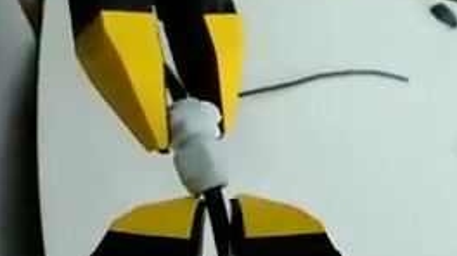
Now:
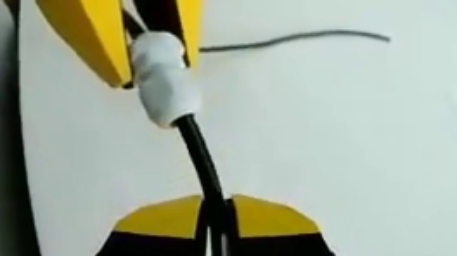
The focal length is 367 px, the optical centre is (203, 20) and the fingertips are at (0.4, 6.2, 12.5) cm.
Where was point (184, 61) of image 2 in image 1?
[220, 129]
